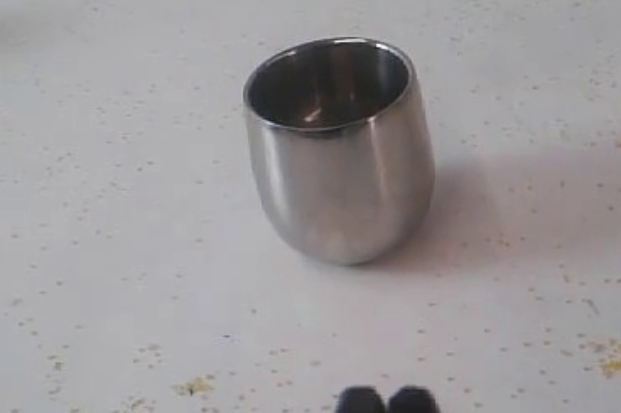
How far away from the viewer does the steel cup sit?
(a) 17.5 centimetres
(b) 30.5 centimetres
b
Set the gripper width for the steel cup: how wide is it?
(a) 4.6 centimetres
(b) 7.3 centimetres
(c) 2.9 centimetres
b
